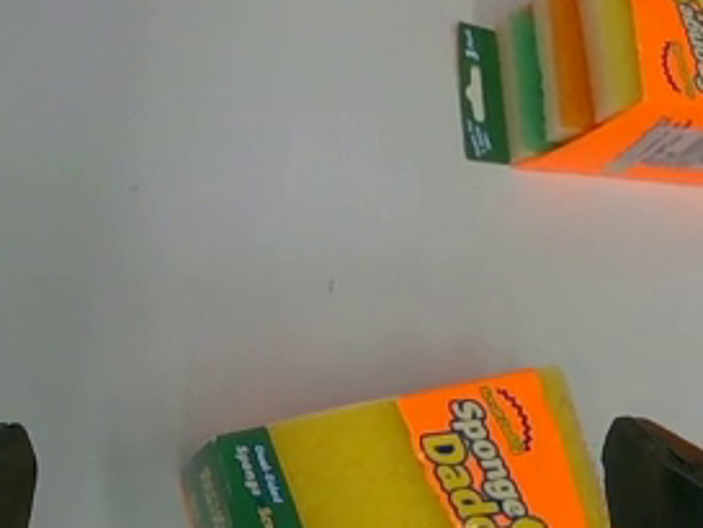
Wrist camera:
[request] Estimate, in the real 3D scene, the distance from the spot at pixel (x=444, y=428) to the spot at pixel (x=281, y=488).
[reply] 6cm.
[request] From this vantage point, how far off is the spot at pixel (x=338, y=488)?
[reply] 31cm.
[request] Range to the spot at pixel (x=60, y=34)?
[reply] 41cm.
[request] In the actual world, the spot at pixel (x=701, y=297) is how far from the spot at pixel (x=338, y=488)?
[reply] 22cm.
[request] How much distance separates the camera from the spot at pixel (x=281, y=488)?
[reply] 30cm.
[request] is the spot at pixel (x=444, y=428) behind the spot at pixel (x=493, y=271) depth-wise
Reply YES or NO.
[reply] NO.
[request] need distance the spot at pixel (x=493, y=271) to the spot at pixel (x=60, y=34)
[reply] 20cm.
